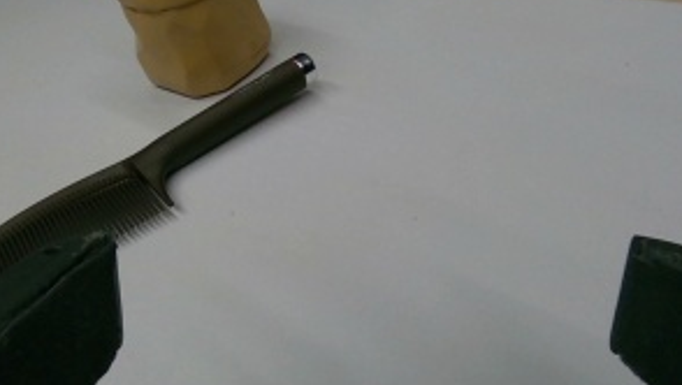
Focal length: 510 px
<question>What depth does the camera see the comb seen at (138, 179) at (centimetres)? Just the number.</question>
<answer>24.5</answer>
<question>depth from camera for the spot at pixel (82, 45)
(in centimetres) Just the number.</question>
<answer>39.3</answer>
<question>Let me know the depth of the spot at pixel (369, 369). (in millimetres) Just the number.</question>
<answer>169</answer>
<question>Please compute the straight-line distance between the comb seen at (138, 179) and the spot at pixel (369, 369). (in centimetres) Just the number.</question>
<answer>15.0</answer>
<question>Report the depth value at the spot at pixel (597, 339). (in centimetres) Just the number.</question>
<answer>16.8</answer>
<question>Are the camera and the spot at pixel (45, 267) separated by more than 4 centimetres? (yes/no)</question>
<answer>yes</answer>
